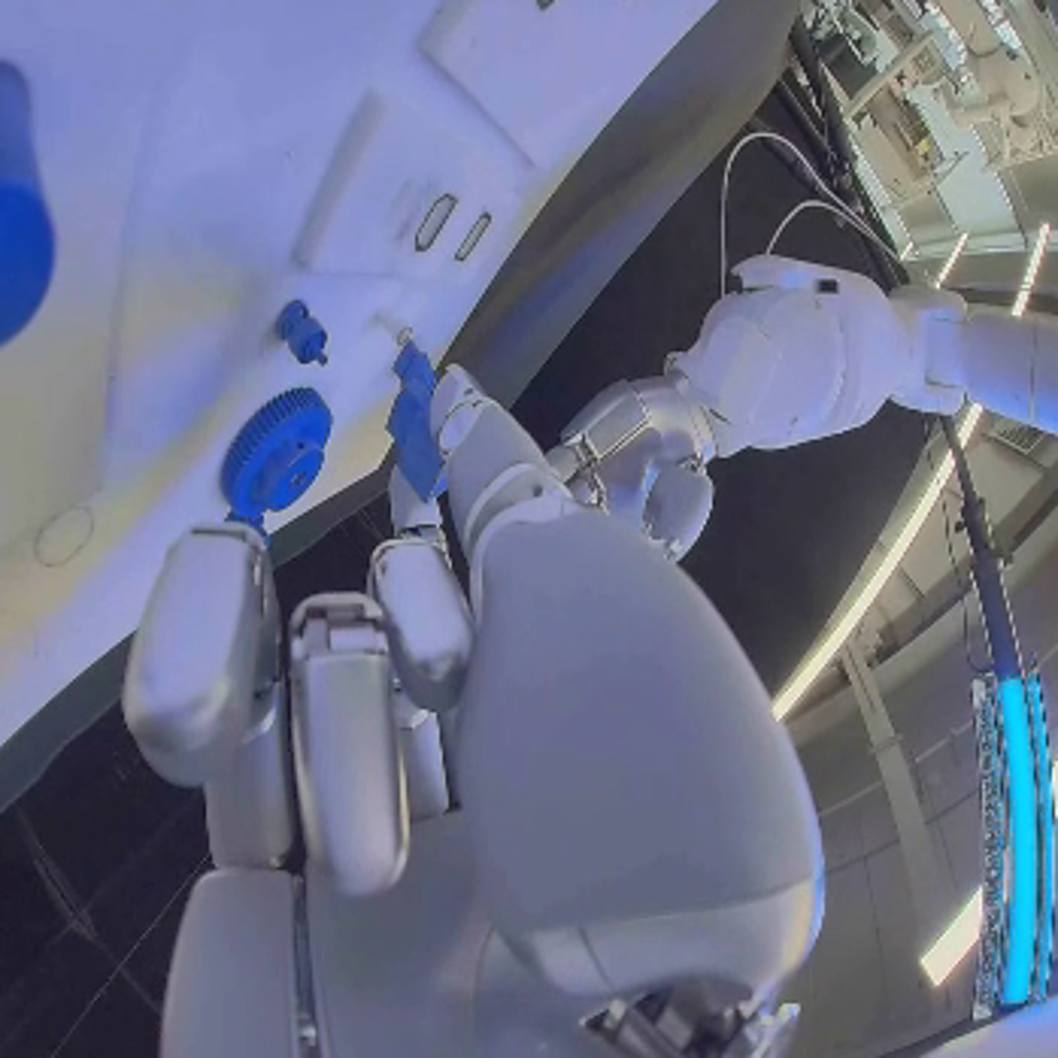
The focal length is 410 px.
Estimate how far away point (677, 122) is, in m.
0.261
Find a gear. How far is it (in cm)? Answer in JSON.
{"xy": [274, 453], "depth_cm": 16.0}
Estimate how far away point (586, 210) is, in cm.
29.1
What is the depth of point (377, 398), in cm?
25.3
